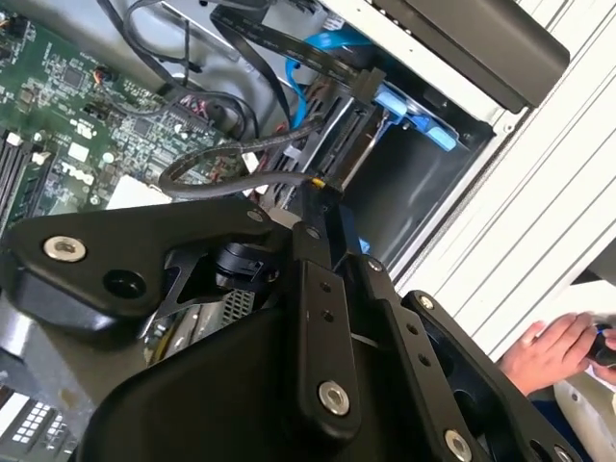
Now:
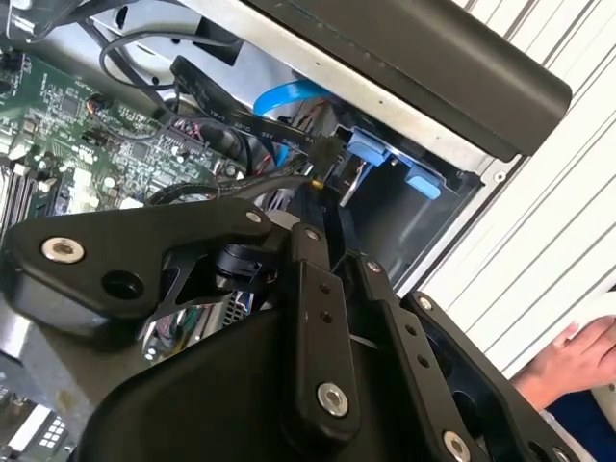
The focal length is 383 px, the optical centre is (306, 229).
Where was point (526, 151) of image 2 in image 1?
[533, 103]
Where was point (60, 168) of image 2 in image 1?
[55, 142]
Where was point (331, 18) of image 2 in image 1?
out of view
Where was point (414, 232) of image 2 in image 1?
[423, 192]
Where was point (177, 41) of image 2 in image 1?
[204, 4]
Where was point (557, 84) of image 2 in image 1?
[558, 47]
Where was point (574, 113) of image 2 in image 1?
[545, 110]
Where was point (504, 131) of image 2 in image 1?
[515, 83]
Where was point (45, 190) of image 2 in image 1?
[39, 162]
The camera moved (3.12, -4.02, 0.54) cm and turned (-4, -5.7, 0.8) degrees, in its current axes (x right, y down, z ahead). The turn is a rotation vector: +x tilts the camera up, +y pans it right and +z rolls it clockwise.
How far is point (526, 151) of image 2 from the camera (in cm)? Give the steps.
Same point in image 1: (533, 103)
Lens distortion: small
Without the rotation = (533, 103) rotated by (4, 5.7, -0.8) degrees = (593, 59)
Parallax in y = 59 - 151 = -92 px
Pixels from centre = 59 - 229 = -170 px
Depth = (focal length * move down - pixels from centre * move ahead) / parallax = (383 * (-4.02) - (-170) * 0.54) / (-92) = (-1539.66 - (-91.8)) / (-92) = -1447.86 / (-92) = 15.7 cm
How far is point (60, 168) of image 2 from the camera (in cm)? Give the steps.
Same point in image 1: (55, 142)
Lens distortion: small
Without the rotation = (55, 142) rotated by (4, 5.7, -0.8) degrees = (101, 122)
Parallax in y = 122 - 168 = -46 px
Pixels from centre = 122 - 229 = -107 px
Depth = (focal length * move down - pixels from centre * move ahead) / parallax = (383 * (-4.02) - (-107) * 0.54) / (-46) = (-1539.66 - (-57.78)) / (-46) = -1481.88 / (-46) = 32.2 cm
